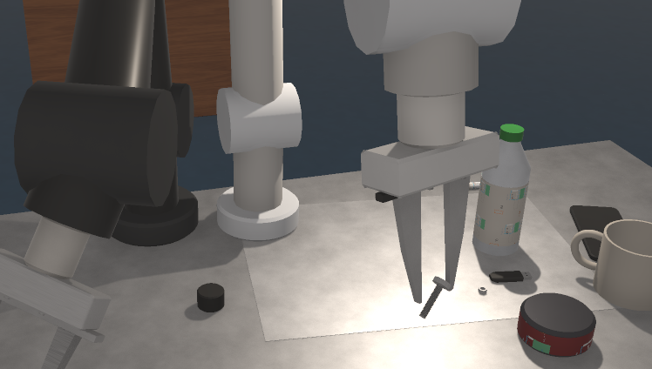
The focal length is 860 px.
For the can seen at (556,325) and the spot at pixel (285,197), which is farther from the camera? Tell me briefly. The spot at pixel (285,197) sits farther back.
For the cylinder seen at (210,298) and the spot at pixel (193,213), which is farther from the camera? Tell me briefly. The spot at pixel (193,213) sits farther back.
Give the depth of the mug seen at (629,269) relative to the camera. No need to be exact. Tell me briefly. 105 centimetres.
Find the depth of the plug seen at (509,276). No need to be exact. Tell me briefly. The camera is 111 centimetres from the plug seen at (509,276).
